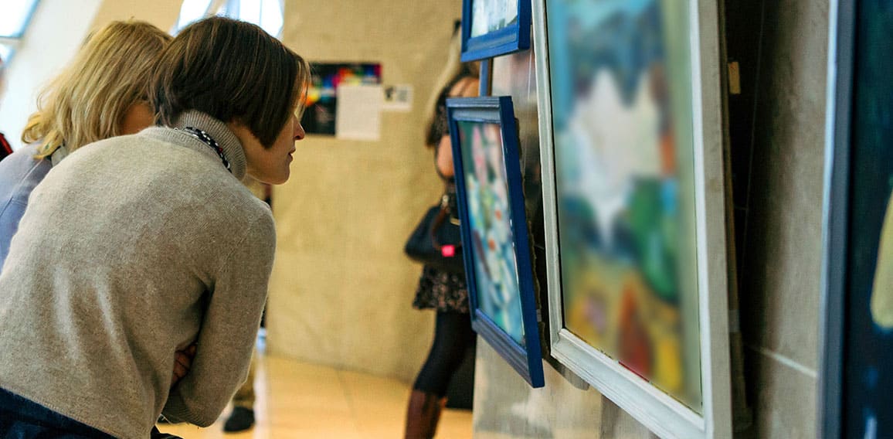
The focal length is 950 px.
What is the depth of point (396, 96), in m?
6.04
